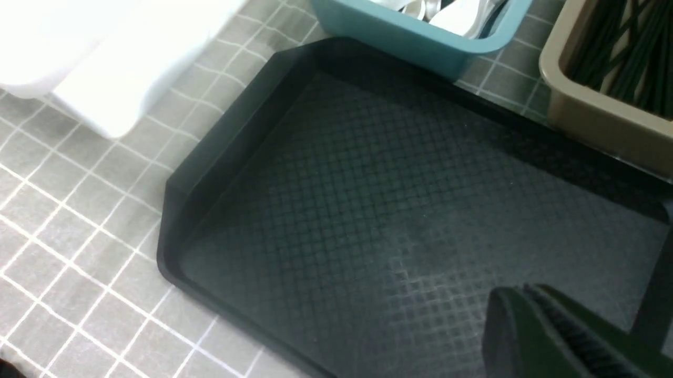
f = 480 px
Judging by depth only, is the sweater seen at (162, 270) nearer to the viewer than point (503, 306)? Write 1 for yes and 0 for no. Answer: I can't find the sweater in this picture.
Does this frame include the bare tray? Write 1 for yes and 0 for no. Answer: 1
what depth is point (641, 363) at
Report lengths in m. A rough figure will do. Answer in a sentence. Answer: Point (641, 363) has a depth from the camera of 0.08 m.
